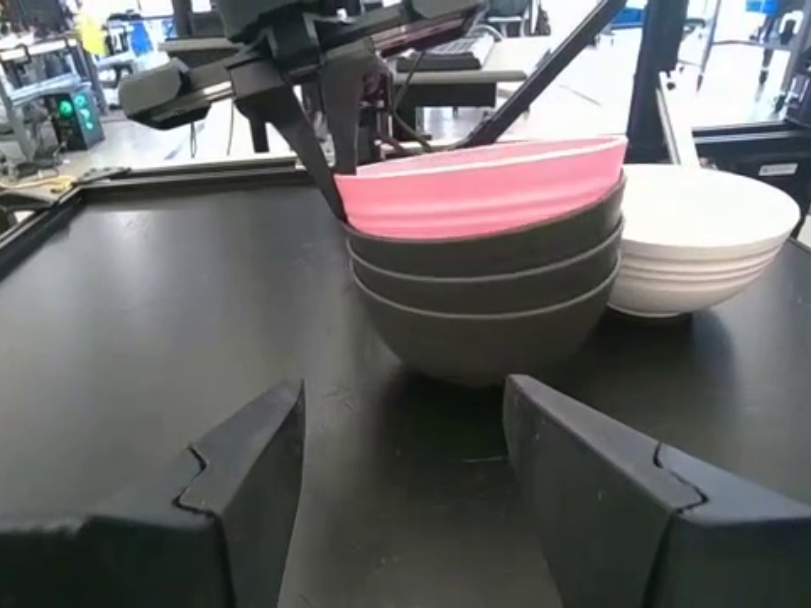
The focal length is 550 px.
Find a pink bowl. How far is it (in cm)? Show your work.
Pixel: (463, 193)
Edges: (347, 210), (620, 170)
Size in the image = √((620 − 347)² + (210 − 170)²) = 276 px
Actual size ≈ 13.1 cm
Distance = focal length × actual size / size in the image = 550 × 13.1 / 276 = 26.1 cm
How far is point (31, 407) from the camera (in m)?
0.351
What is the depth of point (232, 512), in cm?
6.3
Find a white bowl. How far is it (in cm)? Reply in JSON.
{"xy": [703, 213], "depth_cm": 38.9}
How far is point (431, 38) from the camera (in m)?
0.287
